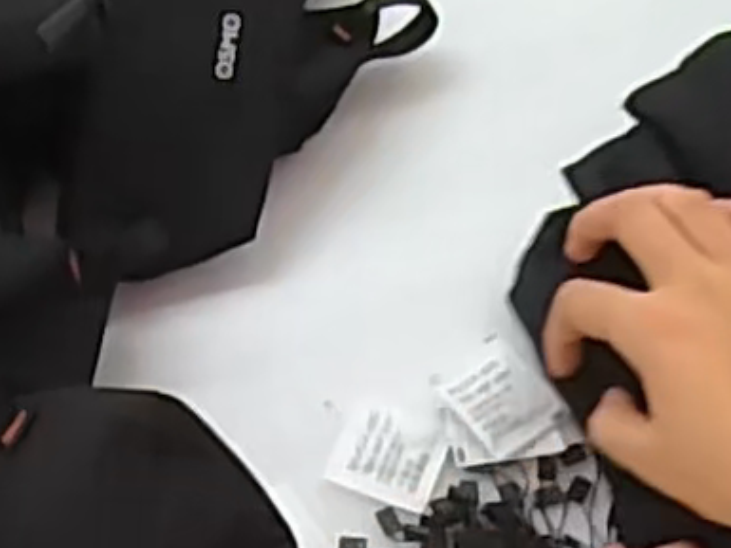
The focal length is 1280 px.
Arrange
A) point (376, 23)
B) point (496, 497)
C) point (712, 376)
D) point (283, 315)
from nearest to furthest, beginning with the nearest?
point (712, 376), point (496, 497), point (283, 315), point (376, 23)

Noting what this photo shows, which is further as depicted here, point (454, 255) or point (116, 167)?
point (454, 255)

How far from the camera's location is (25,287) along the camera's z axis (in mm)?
464

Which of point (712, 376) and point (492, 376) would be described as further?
point (492, 376)

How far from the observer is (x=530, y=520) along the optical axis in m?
0.48

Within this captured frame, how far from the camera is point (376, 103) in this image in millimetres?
590

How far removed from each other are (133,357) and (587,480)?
0.18 m

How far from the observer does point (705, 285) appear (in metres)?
0.43

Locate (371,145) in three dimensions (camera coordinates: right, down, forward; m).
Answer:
(0.002, -0.058, 0.578)

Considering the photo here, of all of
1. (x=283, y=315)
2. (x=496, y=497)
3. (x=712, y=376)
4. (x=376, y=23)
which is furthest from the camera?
(x=376, y=23)

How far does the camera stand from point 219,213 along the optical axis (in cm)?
52.5

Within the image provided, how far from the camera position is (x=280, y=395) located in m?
0.51

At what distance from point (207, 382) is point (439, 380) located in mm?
92

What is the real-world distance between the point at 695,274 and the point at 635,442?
5.9 cm

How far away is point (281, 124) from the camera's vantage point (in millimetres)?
549

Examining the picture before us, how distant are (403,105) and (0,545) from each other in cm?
27.6

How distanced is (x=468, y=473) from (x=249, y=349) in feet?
0.33

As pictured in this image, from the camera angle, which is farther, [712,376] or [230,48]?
[230,48]

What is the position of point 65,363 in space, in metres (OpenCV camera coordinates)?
(-0.113, 0.034, 0.474)

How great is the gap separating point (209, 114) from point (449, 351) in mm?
138

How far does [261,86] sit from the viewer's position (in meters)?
0.54

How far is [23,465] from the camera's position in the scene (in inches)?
16.91

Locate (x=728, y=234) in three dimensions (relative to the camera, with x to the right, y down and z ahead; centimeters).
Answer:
(12.1, -1.3, 43.8)
